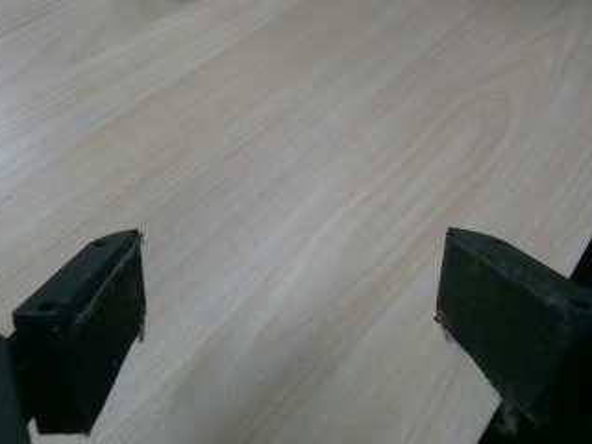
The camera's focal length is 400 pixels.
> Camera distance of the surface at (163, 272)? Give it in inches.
approximately 5.5 in
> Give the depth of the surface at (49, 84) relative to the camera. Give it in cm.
approximately 19.0 cm
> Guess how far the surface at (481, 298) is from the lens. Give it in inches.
approximately 3.4 in
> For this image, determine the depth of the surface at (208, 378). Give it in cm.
approximately 12.3 cm
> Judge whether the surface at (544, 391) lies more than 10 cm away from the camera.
no
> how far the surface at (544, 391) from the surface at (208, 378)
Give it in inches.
approximately 3.5 in
